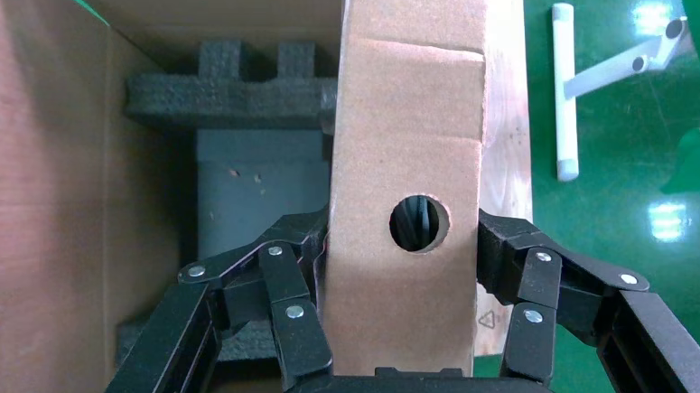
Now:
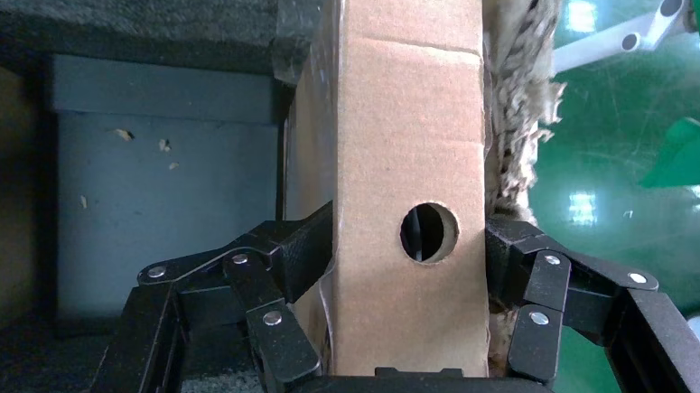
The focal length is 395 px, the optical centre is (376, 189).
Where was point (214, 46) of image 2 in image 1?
[286, 118]
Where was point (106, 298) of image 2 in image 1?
hidden
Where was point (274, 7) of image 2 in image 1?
[319, 93]
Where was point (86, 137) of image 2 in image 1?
[212, 176]
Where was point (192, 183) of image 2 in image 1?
[275, 202]
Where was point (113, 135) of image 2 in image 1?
[227, 173]
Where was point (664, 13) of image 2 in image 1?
[668, 36]
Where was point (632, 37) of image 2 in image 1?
[640, 59]
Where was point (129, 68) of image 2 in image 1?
[237, 132]
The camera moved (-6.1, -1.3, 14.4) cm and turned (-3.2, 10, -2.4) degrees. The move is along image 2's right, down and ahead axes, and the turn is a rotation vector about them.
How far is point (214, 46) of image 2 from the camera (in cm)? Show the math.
Match in image 1: (286, 118)
Lens distortion: small
Corrected for the turn = (286, 118) rotated by (3.2, -10, 2.4) degrees = (212, 85)
Parallax in y = 85 - 46 = 39 px
Pixels from centre = 85 - 189 = -104 px
Depth = (focal length × move down - pixels from centre × move ahead) / parallax = (395 × (-1.3) - (-104) × 14.4) / 39 = (-513.5 - (-1497.6)) / 39 = 984.1 / 39 = 25.2 cm
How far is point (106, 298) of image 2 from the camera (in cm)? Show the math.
Match in image 1: hidden, so can't triangulate
Depth by eye ≈ 31.3 cm
